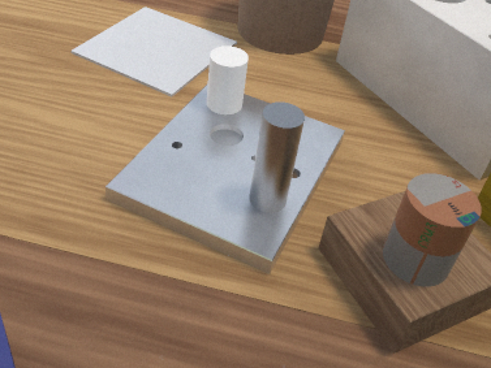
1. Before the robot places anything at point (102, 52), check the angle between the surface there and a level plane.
0 degrees
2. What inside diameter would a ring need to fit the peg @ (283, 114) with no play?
1.9cm
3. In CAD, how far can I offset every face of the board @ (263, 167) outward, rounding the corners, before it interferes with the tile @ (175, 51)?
1.7cm
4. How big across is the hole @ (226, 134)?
1.9cm
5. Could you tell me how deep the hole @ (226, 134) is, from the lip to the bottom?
0.4cm
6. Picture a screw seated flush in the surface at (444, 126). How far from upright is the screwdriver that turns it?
90 degrees
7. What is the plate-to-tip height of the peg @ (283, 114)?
5.5cm
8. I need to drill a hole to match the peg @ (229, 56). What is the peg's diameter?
2.2cm
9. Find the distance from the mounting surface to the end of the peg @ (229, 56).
3.4cm
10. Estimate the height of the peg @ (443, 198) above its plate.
3.8cm
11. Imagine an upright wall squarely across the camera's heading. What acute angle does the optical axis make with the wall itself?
46 degrees
